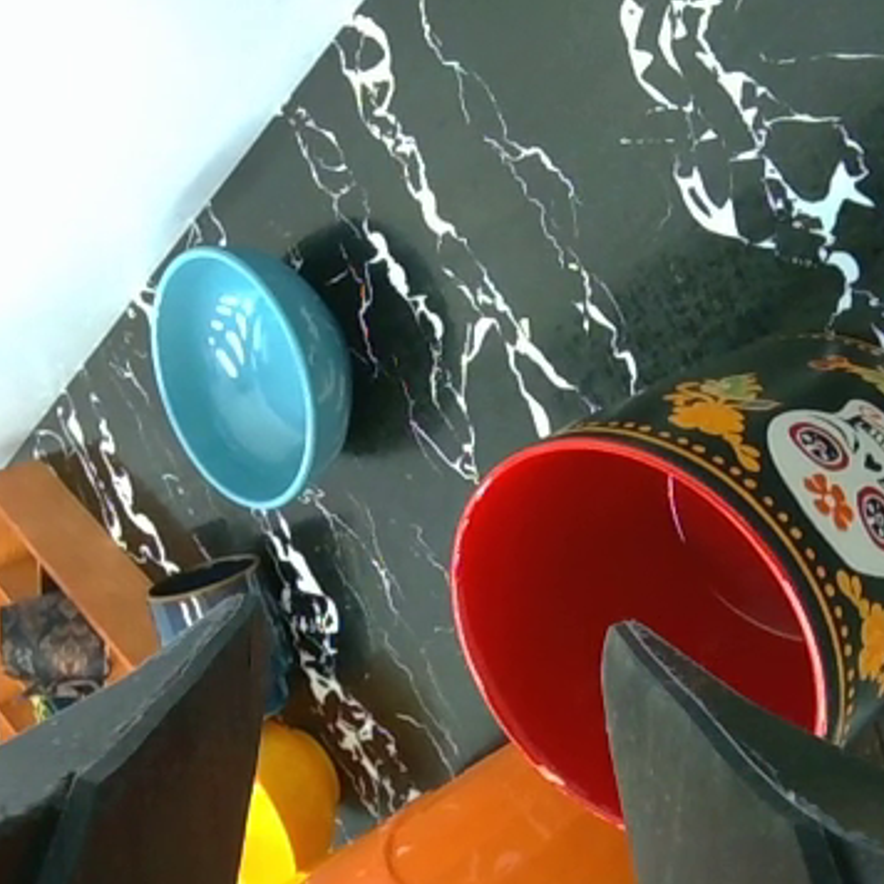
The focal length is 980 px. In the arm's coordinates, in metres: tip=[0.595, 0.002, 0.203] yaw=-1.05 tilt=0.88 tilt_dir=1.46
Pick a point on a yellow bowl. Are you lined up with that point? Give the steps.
Yellow bowl: at (294, 775)
Spot straight below the gripper: (683, 496)
Offset right in the image ≈ -0.266 m
Offset up in the image ≈ -0.266 m
Image right, in the arm's axes = (cos(yaw), sin(yaw)) = (cos(-1.05), sin(-1.05)) = (0.498, -0.867)
Image up, in the arm's axes = (-sin(yaw), cos(yaw)) = (0.867, 0.498)
Move = offset right * image right + offset up * image up = -0.266 * (0.498, -0.867) + (-0.266) * (0.867, 0.498) = (-0.363, 0.098) m
New position = tip + move = (0.595, 0.002) + (-0.363, 0.098) = (0.232, 0.100) m
Distance to move = sqrt((-0.363)^2 + 0.098^2) = 0.376 m
Lined up (within 0.02 m)? 0.376 >= 0.02, so no
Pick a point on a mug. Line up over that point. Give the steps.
Mug: at (785, 507)
Spot straight below the gripper: (683, 496)
Offset right in the image ≈ 0.016 m
Offset up in the image ≈ -0.002 m
Image right, in the arm's axes = (cos(yaw), sin(yaw)) = (cos(-1.05), sin(-1.05)) = (0.498, -0.867)
Image up, in the arm's axes = (-sin(yaw), cos(yaw)) = (0.867, 0.498)
Move = offset right * image right + offset up * image up = 0.016 * (0.498, -0.867) + (-0.002) * (0.867, 0.498) = (0.006, -0.015) m
New position = tip + move = (0.595, 0.002) + (0.006, -0.015) = (0.601, -0.013) m
Distance to move = sqrt(0.006^2 + (-0.015)^2) = 0.016 m
Lined up to begin with (within 0.02 m)? 0.016 < 0.02, so yes
